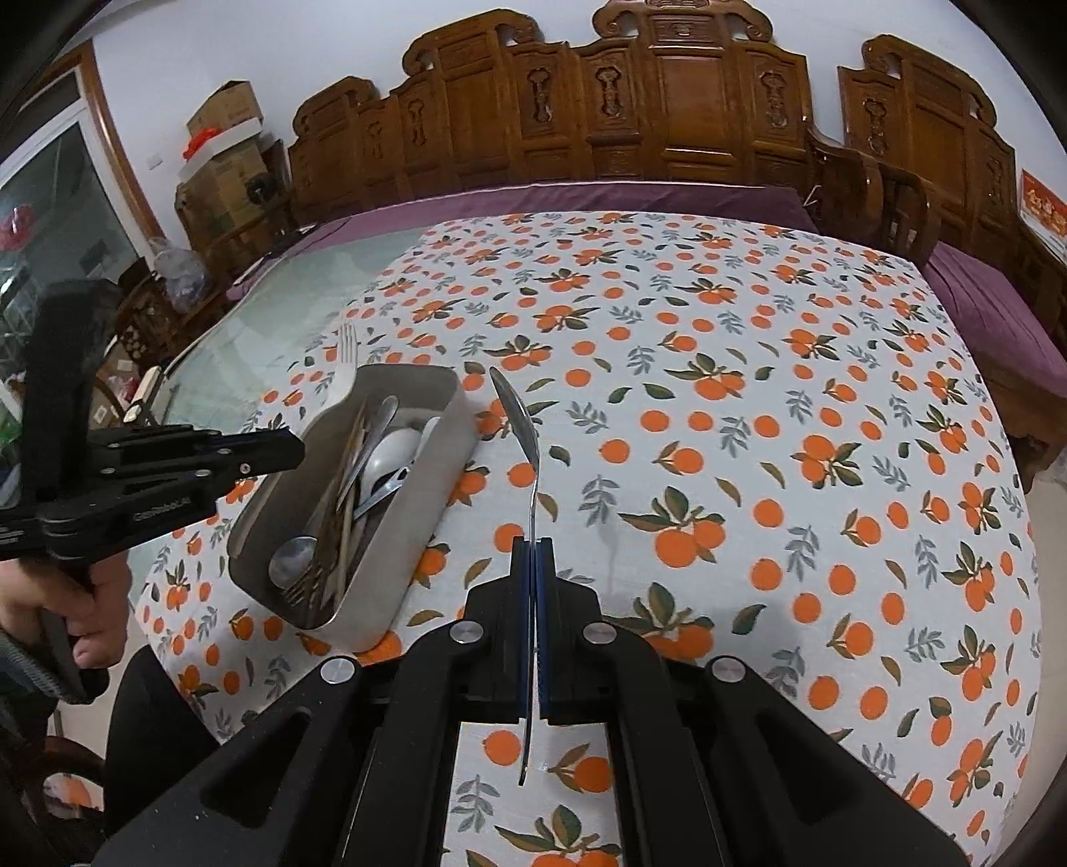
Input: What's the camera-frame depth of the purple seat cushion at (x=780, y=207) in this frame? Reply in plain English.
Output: It's about 74.9cm away.
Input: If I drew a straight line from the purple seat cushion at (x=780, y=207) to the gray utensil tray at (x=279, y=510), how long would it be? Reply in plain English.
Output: Around 114.7cm.
